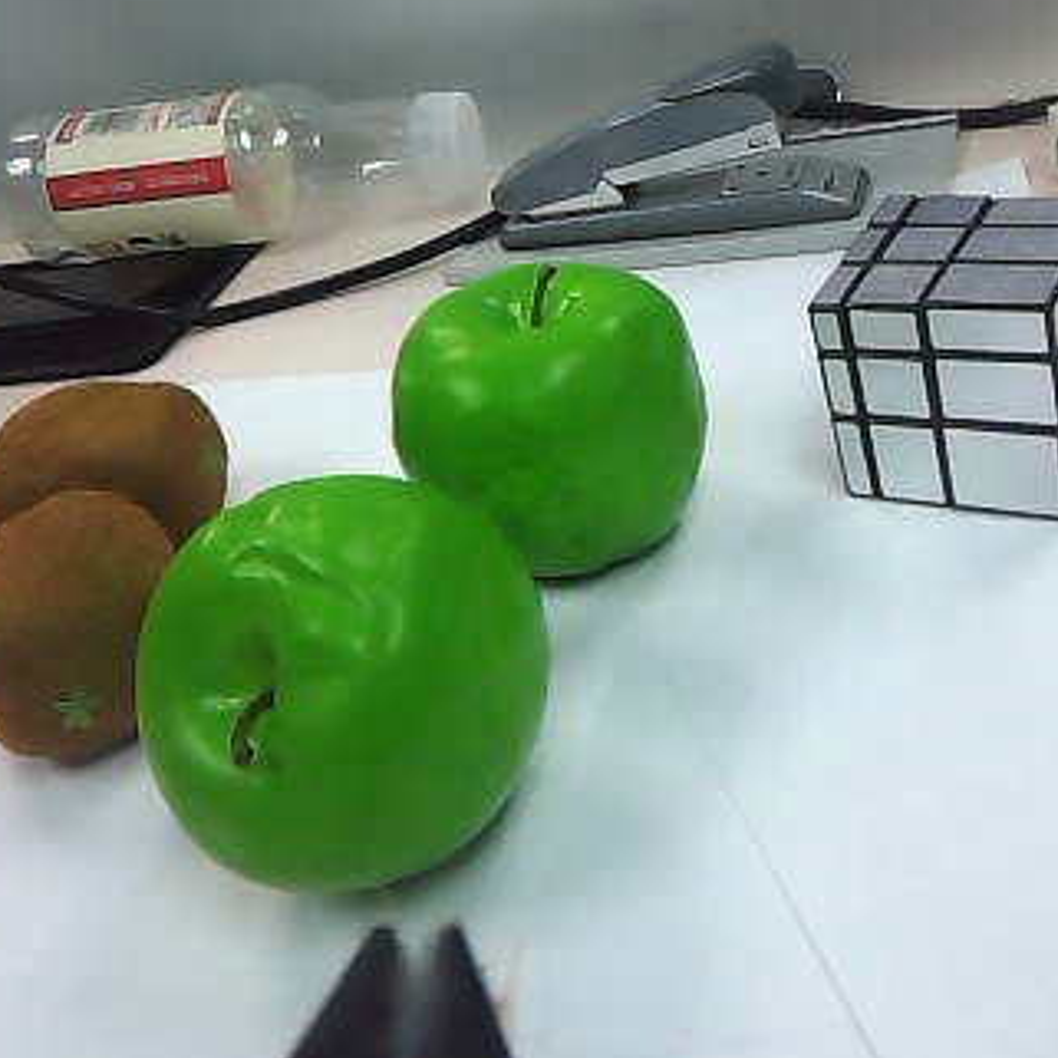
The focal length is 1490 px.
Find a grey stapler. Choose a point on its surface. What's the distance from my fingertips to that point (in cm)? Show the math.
Where the fingertips would meet: pixel (412, 947), depth ≈ 9.6 cm
Grey stapler: pixel (700, 156), depth ≈ 52.4 cm
Forward = object depth − fingertip depth = 52.4 − 9.6 = 42.8 cm
Right of the fingertips ≈ 6.1 cm
Down from the fingertips ≈ -11.0 cm
Total distance = √(forward² + right² + down²) = √(42.8² + 6.1² + (-11.0)²) = 44.6 cm
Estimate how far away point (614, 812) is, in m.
0.31
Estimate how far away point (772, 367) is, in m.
0.45
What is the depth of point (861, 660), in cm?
32.8
